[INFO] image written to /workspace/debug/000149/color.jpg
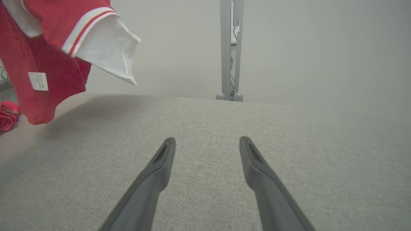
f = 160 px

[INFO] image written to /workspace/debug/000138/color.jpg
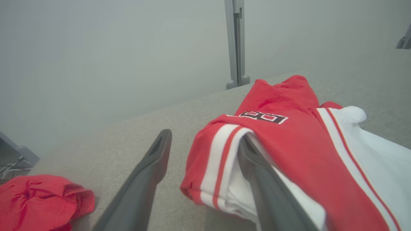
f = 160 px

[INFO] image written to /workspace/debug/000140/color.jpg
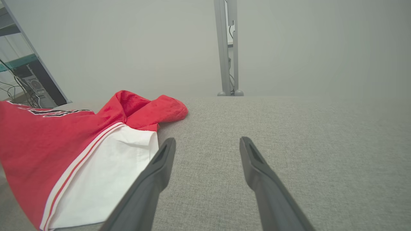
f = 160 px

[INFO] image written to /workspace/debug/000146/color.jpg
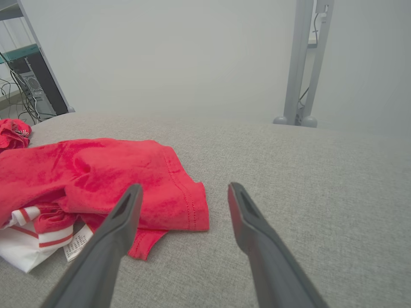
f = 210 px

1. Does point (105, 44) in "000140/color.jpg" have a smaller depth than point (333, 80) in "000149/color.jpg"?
nope
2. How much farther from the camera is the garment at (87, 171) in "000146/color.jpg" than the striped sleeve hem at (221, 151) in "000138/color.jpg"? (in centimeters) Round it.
8
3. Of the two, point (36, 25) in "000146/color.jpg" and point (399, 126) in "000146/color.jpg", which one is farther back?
point (36, 25) in "000146/color.jpg"
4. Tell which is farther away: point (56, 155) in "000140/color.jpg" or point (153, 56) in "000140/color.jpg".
point (153, 56) in "000140/color.jpg"
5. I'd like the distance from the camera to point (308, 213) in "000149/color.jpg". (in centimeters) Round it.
16
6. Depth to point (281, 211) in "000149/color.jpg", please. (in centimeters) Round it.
6
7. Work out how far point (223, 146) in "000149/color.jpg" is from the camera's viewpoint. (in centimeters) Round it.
24
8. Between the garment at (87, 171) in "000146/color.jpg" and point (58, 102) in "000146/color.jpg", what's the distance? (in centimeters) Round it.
175
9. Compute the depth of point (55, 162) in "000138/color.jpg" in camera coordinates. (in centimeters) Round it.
30
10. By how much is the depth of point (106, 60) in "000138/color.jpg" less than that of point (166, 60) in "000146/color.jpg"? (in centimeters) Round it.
15
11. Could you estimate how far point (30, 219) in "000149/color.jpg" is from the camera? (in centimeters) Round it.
17
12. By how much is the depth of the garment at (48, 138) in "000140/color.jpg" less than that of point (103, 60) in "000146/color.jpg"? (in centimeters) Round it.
57
